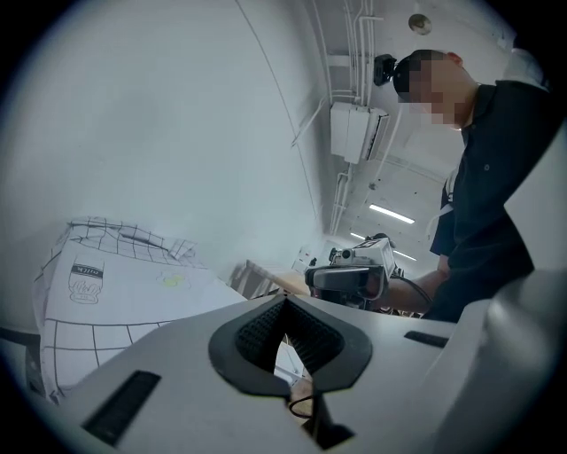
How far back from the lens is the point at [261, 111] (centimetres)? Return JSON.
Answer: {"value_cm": 81.4}
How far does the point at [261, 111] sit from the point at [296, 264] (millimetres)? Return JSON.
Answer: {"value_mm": 3232}
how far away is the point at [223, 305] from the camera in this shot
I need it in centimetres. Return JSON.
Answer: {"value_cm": 41.0}
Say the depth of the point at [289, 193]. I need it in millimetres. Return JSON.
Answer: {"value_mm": 1752}
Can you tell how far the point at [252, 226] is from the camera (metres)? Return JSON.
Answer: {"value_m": 1.295}
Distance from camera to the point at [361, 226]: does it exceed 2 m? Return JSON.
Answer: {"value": true}
